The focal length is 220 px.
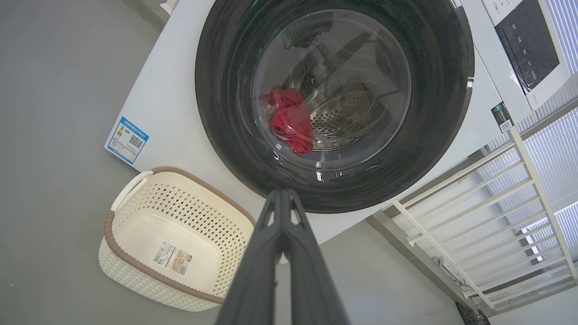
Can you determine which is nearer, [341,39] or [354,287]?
[341,39]

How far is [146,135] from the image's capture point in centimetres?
44.1

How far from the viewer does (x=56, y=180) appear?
37.9 cm

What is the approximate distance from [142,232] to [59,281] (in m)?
0.146

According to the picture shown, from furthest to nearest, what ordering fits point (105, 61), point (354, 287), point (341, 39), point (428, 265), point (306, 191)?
1. point (428, 265)
2. point (354, 287)
3. point (105, 61)
4. point (306, 191)
5. point (341, 39)

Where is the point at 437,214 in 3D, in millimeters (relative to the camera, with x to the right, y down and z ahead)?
(883, 343, 1278)

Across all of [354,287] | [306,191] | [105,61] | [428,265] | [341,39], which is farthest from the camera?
[428,265]

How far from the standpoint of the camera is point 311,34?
372 mm

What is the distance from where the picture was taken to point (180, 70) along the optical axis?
375 millimetres

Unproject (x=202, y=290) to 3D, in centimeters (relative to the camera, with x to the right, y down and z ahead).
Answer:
(-17.9, 27.6, 44.5)

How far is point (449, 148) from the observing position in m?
0.425

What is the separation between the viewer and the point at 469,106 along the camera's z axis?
383 millimetres

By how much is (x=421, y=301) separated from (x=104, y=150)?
167.1cm

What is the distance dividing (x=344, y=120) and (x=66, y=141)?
23.00 inches

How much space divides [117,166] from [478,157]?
1.534 m

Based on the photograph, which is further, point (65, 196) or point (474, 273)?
point (474, 273)

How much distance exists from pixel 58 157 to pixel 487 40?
0.792m

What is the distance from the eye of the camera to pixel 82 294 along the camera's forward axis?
12.44 inches

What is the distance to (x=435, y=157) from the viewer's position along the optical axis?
391 mm

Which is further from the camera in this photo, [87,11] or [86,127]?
[87,11]

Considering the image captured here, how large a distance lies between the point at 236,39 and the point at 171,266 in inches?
17.57

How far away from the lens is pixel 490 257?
1.379m

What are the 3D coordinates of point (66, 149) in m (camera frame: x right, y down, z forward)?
(-0.451, -0.016, 0.421)
